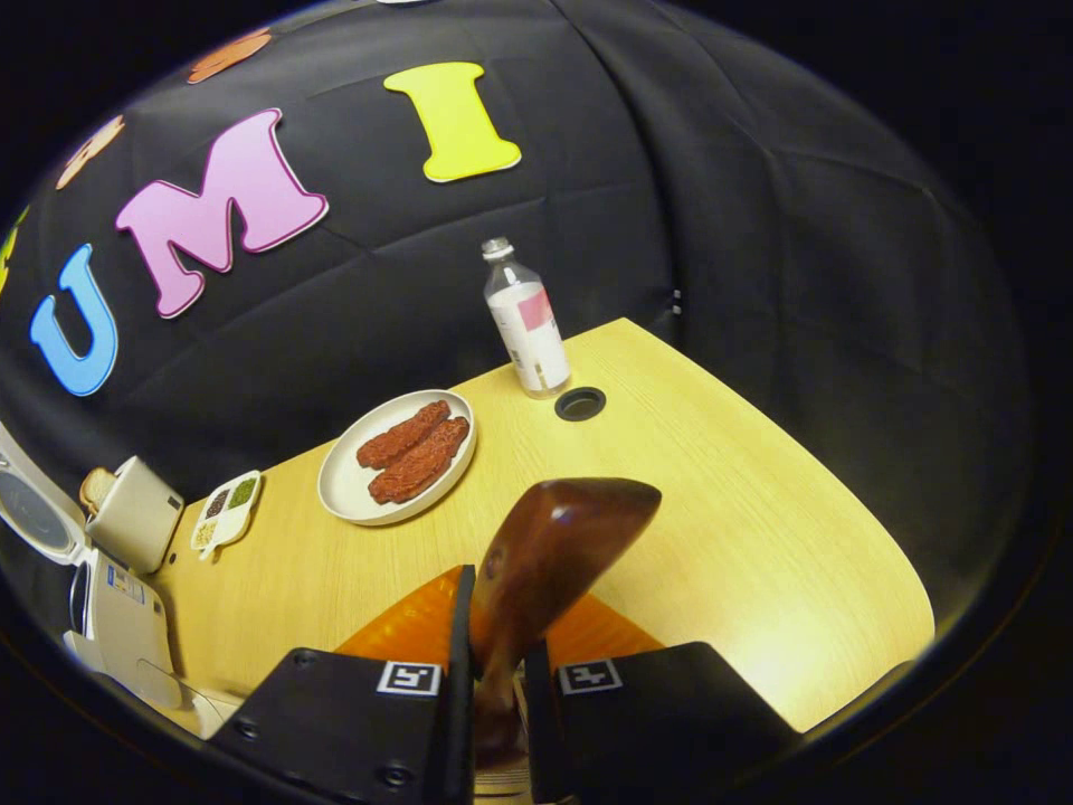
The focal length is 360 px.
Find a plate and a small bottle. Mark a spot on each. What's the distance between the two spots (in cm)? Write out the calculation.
Plate: at (345, 499), depth ≈ 35.4 cm
Small bottle: at (515, 292), depth ≈ 31.6 cm
Difference in the image plane ≈ 29.6 cm
Depth difference = 35.4 - 31.6 = 3.8 cm
Total distance = √(difference in the image plane² + depth difference²) = √(29.6² + 3.8²) = 29.8 cm
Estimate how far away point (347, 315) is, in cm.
49.7
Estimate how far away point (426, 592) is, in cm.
11.2
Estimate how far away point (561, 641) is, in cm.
8.1
